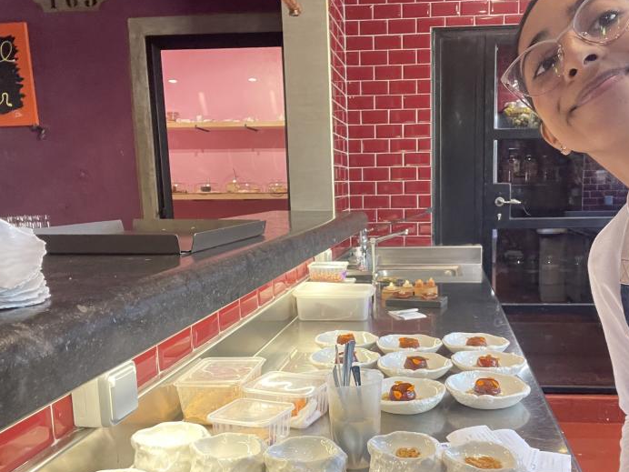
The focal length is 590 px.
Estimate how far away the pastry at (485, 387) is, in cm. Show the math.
Opposite edges: (472, 388), (501, 388)
Real span: about 7.9 cm
Span in the image = 501 - 472 = 29 px
Depth = focal length * real span / span in the image = 590 * 7.9 / 29 = 160.7 cm
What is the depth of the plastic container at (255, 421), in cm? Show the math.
Opposite edges: (208, 415), (290, 426)
Real span: about 18.6 cm
Span in the image = sqrt((290 - 208)^2 + (426 - 415)^2) = 83 px
Depth = focal length * real span / span in the image = 590 * 18.6 / 83 = 132.2 cm
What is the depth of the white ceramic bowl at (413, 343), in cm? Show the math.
Opposite edges: (376, 344), (442, 342)
Real span: about 23.7 cm
Span in the image = sqrt((442 - 376)^2 + (344 - 342)^2) = 66 px
Depth = focal length * real span / span in the image = 590 * 23.7 / 66 = 211.9 cm
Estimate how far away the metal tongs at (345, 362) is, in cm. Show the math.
Opposite edges: (349, 338), (355, 386)
Real span: about 10.9 cm
Span in the image = sqrt((355 - 349)^2 + (386 - 338)^2) = 48 px
Depth = focal length * real span / span in the image = 590 * 10.9 / 48 = 134.0 cm
